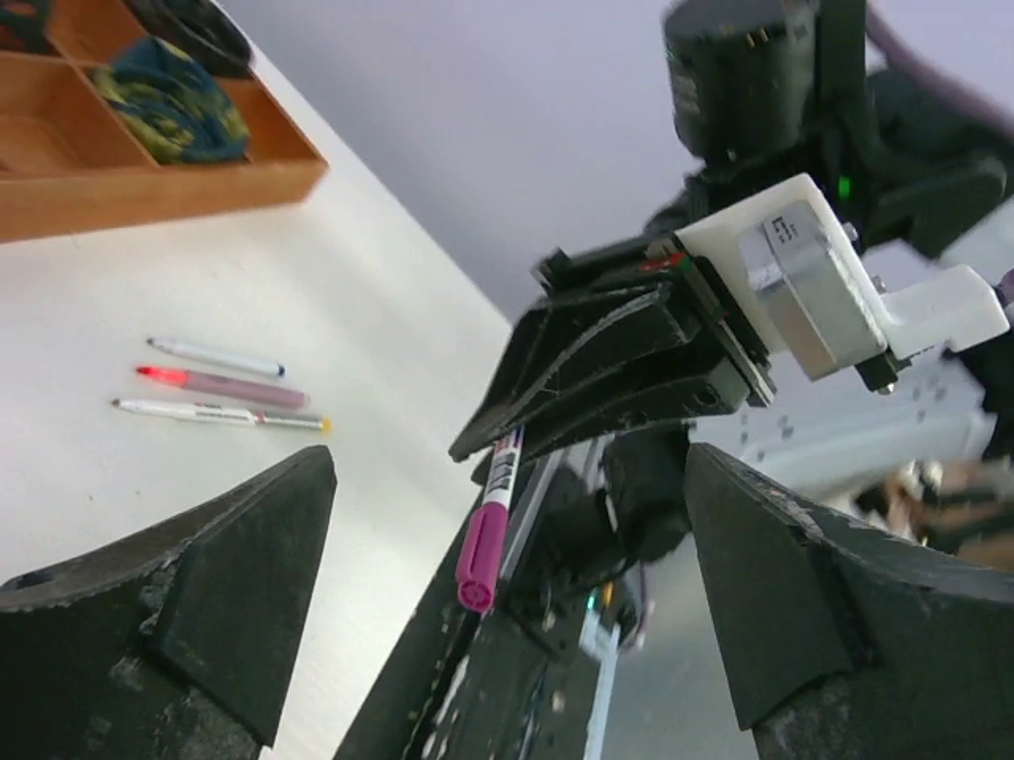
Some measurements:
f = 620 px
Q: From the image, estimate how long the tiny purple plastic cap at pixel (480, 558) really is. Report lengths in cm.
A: 3.6 cm
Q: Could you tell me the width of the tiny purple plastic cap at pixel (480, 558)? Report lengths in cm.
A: 1.3 cm
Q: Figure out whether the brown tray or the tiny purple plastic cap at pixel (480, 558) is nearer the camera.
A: the tiny purple plastic cap
